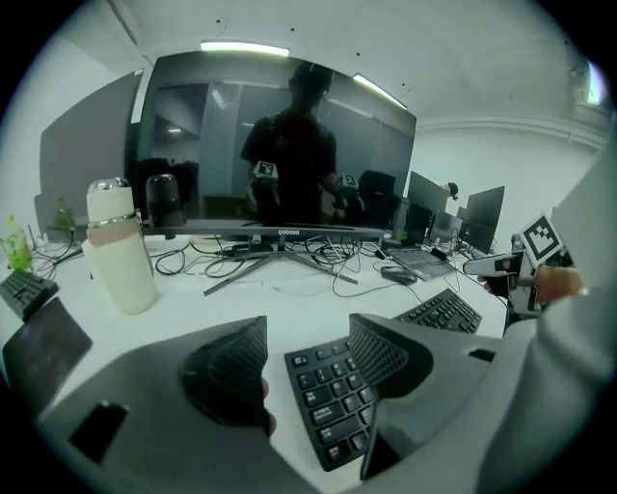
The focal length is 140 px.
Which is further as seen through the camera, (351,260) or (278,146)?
(351,260)

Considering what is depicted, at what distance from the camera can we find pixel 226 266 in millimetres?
325

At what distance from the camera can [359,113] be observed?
0.752ft

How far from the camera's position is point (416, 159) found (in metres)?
2.585

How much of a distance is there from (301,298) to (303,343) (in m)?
0.093

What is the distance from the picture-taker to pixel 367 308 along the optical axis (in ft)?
0.864

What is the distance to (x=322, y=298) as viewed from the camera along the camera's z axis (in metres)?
0.277

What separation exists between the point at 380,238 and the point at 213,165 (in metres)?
0.593

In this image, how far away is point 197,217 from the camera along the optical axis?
22.7 centimetres

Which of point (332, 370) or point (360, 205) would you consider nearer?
point (332, 370)

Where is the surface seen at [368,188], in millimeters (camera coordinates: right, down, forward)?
(139, -132, 313)

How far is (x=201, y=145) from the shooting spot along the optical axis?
18.0 centimetres

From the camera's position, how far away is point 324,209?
0.303 meters

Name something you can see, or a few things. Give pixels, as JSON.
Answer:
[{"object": "keyboard", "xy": [333, 400]}]

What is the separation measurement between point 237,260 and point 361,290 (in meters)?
0.315

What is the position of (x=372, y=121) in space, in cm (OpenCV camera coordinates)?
(13.7, -26.9, 24.3)

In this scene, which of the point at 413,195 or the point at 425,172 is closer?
the point at 413,195

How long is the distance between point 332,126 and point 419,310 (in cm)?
38.2
